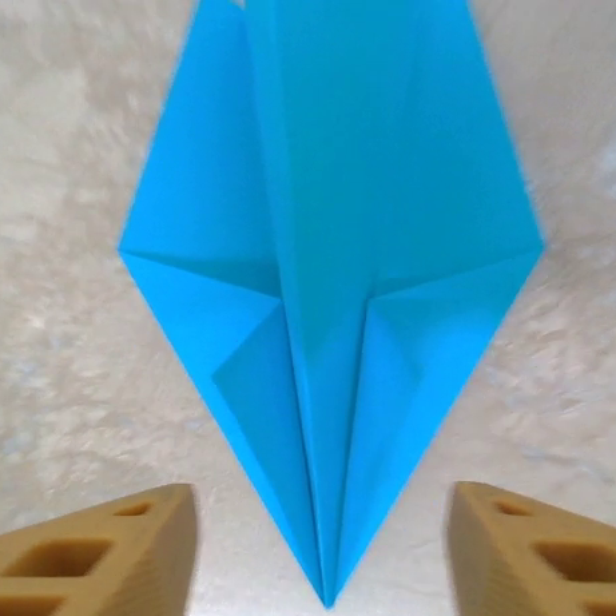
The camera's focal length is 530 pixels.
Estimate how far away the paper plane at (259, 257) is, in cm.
16.1
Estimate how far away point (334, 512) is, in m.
0.167
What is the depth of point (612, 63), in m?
0.167
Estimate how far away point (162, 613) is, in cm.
7.7
